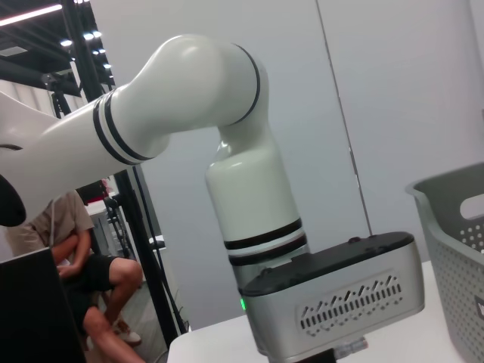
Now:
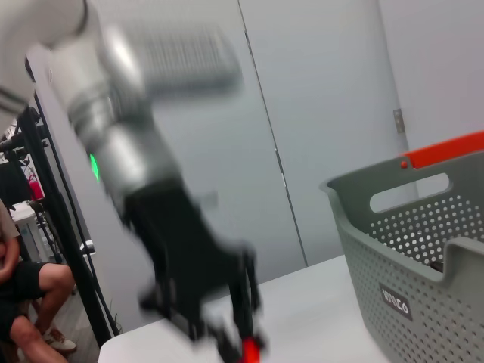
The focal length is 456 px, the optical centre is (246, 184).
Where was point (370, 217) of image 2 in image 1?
[461, 223]
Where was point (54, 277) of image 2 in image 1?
[123, 271]
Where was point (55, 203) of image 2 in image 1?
[128, 199]
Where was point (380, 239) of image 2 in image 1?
[472, 247]
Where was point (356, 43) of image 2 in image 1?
[441, 37]
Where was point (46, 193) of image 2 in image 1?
[120, 190]
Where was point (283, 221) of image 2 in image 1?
[355, 225]
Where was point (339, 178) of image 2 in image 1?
[427, 180]
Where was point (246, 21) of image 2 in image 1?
[322, 17]
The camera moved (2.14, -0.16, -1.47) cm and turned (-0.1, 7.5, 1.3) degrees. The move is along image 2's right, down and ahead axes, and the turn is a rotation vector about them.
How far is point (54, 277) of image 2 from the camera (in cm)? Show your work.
Match in image 1: (123, 271)
Lens distortion: small
With the camera's turn undone = (123, 271) rotated by (0.1, -7.5, -1.3) degrees = (58, 278)
Shift in x = 58 - 54 = 4 px, too small to triangulate
Depth ~ 197.0 cm
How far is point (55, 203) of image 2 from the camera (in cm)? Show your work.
Match in image 1: (128, 199)
Lens distortion: small
With the camera's turn undone = (128, 199) rotated by (0.1, -7.5, -1.3) degrees = (62, 202)
Shift in x = 62 - 55 = 7 px, too small to triangulate
Depth ~ 110.8 cm
